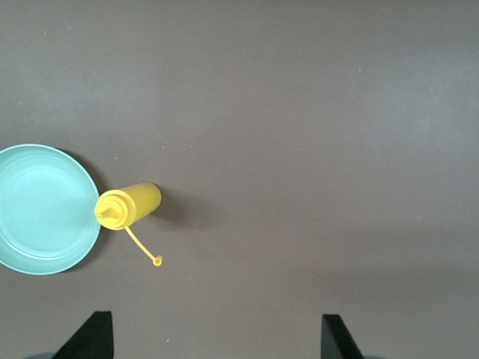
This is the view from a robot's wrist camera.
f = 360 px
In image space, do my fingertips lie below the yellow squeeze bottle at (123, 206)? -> yes
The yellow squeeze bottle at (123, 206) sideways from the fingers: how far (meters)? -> left 0.124 m
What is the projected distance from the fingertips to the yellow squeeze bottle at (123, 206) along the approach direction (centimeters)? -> approx. 24.8 cm
